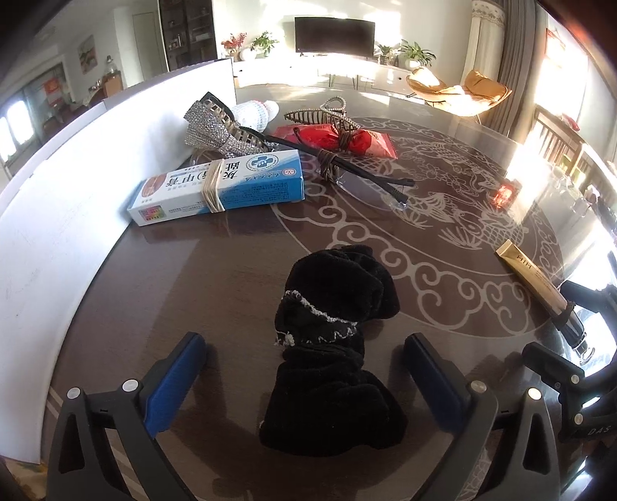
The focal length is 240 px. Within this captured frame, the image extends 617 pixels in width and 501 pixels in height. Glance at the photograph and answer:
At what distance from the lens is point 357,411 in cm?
6.5

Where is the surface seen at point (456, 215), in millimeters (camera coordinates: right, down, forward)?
(133, -45, 170)

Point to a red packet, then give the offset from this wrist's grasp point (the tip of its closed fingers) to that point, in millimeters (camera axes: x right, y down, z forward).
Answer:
[362, 142], offset (57, -152, 67)

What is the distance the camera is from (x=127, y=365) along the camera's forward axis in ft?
0.34

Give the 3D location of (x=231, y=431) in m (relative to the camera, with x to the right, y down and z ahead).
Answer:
(-0.033, 0.078, 0.089)

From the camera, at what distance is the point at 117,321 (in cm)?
12.0

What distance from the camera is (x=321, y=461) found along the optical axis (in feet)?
0.27

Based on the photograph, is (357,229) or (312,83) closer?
(357,229)

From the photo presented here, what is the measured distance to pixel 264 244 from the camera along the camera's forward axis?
15.3cm

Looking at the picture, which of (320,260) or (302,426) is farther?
(320,260)

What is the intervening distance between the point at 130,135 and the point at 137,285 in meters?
0.13

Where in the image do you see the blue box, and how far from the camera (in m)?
[223,187], 0.148 m

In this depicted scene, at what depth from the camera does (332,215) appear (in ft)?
0.55

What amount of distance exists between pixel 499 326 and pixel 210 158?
0.25 metres

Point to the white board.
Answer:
(77,185)

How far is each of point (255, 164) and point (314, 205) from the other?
0.176ft

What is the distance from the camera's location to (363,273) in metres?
0.09

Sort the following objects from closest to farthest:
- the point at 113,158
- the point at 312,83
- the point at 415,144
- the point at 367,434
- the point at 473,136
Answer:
1. the point at 367,434
2. the point at 113,158
3. the point at 415,144
4. the point at 473,136
5. the point at 312,83

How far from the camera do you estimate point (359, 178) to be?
0.19 meters

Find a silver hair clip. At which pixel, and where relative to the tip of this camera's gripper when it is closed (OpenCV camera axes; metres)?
(216, 128), offset (-0.065, -0.140, 0.020)

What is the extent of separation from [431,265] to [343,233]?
0.06 meters
